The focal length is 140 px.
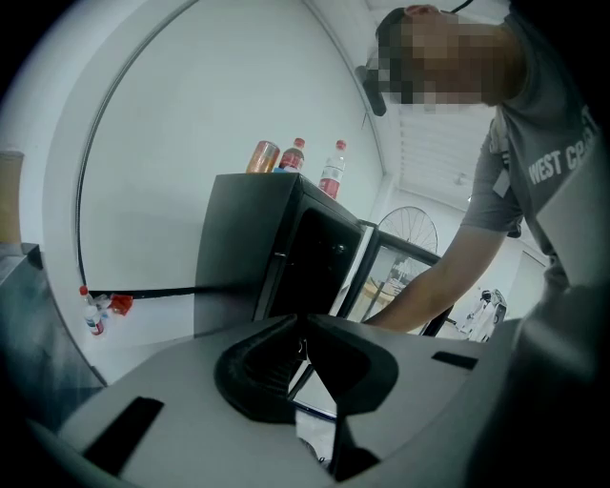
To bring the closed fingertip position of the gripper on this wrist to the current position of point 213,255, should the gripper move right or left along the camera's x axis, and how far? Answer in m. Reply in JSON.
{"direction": "left", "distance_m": 0.230}

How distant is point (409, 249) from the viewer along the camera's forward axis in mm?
397

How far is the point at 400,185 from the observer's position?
3158 mm

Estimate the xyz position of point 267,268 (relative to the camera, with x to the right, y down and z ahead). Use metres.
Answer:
(-0.050, 0.033, 0.191)

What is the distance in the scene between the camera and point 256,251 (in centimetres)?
20.4

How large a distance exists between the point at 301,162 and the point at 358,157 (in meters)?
1.621

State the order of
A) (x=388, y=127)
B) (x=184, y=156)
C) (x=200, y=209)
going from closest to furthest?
1. (x=184, y=156)
2. (x=200, y=209)
3. (x=388, y=127)

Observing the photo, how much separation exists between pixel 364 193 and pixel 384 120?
44.32 inches

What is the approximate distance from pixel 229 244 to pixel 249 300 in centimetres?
11.9

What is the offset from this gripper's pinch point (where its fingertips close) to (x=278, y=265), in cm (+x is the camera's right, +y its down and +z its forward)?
(-4.4, -2.3, 8.8)

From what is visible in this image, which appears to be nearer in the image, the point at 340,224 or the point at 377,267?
the point at 340,224

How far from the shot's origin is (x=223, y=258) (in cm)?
27.5

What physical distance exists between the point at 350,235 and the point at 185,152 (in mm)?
734

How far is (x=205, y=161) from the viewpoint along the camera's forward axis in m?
0.515

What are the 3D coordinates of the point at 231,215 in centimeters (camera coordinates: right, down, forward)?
(-14.7, -5.7, 26.9)

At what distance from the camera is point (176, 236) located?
0.533 m

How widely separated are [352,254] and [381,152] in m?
2.641

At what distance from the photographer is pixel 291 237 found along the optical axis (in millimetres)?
198

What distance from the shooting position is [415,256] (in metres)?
0.394

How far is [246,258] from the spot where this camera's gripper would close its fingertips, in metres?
0.152

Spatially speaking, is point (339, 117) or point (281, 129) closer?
point (281, 129)

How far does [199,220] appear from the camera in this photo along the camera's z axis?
0.596m

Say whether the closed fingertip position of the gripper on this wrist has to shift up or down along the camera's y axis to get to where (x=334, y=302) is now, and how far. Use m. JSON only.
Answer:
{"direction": "down", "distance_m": 0.170}

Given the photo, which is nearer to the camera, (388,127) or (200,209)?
(200,209)

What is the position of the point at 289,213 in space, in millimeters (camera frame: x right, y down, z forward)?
(-20, -39, 184)

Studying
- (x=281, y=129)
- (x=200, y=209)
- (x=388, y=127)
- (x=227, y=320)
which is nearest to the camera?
(x=227, y=320)

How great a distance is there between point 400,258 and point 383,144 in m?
2.466
